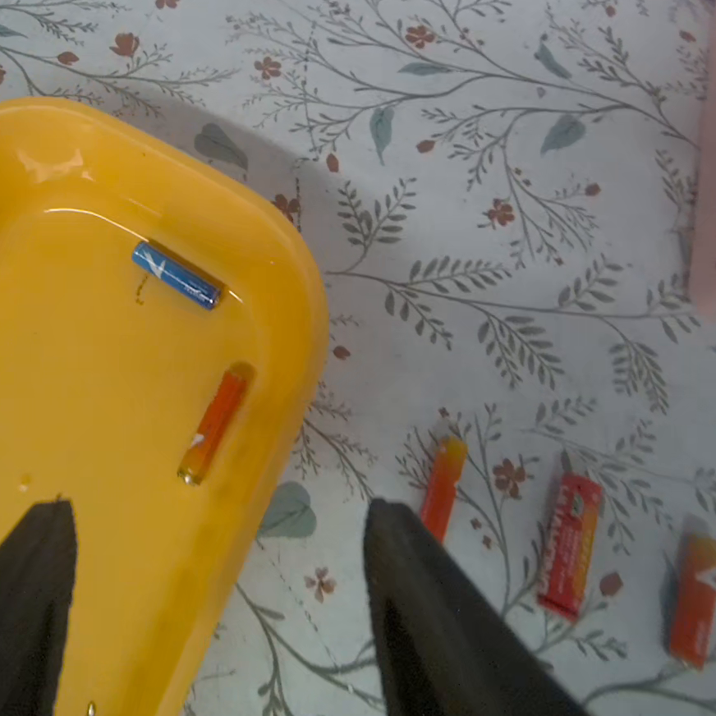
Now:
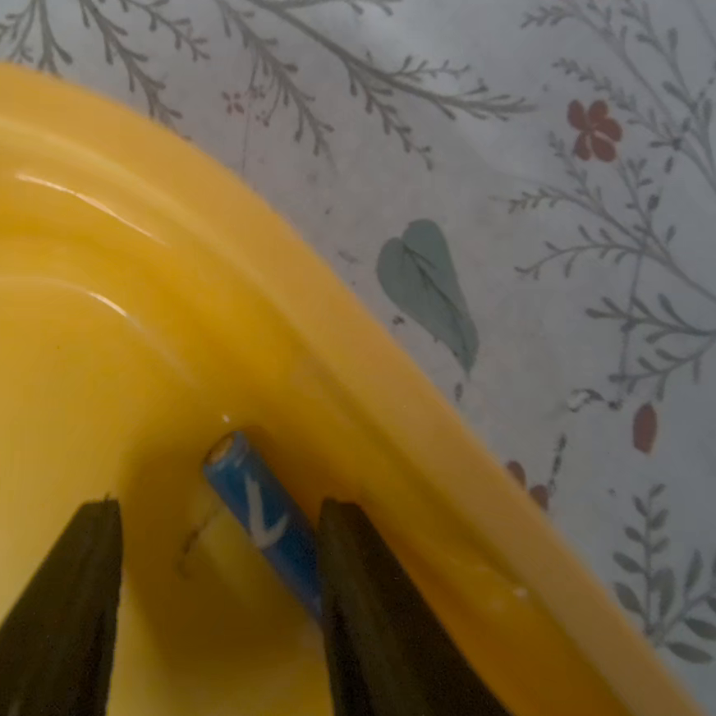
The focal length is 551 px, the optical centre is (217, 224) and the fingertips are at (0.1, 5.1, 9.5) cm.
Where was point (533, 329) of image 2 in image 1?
[269, 144]
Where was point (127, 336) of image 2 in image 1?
[91, 220]
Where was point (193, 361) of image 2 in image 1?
[122, 219]
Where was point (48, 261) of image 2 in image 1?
[53, 202]
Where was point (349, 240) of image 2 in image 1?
[180, 141]
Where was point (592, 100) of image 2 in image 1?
[263, 58]
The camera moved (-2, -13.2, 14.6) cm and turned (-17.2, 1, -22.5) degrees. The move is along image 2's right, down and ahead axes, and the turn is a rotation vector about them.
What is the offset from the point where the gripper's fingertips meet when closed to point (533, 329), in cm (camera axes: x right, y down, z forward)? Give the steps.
Same point in image 1: (269, 144)
Lens distortion: small
With the camera's turn undone = (269, 144) rotated by (17.2, -1, 22.5) degrees = (327, -6)
Disparity in y = -6 - 329 = -335 px
Pixels from centre = -6 - 224 = -230 px
Depth = (focal length × move down - pixels from centre × move ahead) / disparity = (551 × (-13.2) - (-230) × 14.6) / (-335) = (-7273.2 - (-3358)) / (-335) = -3915.2 / (-335) = 11.7 cm
Right of the camera = (x - centre x) × depth / focal length = (533 - 217) × 11.7 / 551 = 6.7 cm
Down from the camera = (y - centre y) × depth / focal length = (329 - 224) × 11.7 / 551 = 2.2 cm
From the fingertips = (right, down, depth) - fingertips = (6.7, 2.2, 11.7) - (0.1, 5.1, 9.5) = (6.6, -2.9, 2.2) cm
Between the fingers? no
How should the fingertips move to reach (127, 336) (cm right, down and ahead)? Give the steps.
Same point in image 1: (91, 220)
Lens distortion: small
With the camera's turn undone = (91, 220) rotated by (17.2, -1, 22.5) degrees = (118, -2)
Disparity in y = -2 - 336 = -338 px
Pixels from centre = -2 - 224 = -226 px
Depth = (focal length × move down - pixels from centre × move ahead) / disparity = (551 × (-13.2) - (-226) × 14.6) / (-338) = (-7273.2 - (-3299.6)) / (-338) = -3973.6 / (-338) = 11.8 cm
Right of the camera ≈ -1.9 cm
Down from the camera ≈ 2.2 cm
From the fingertips = (right, down, depth) - fingertips = (-1.9, 2.2, 11.8) - (0.1, 5.1, 9.5) = (-2.0, -2.9, 2.3) cm
Between the fingers? no
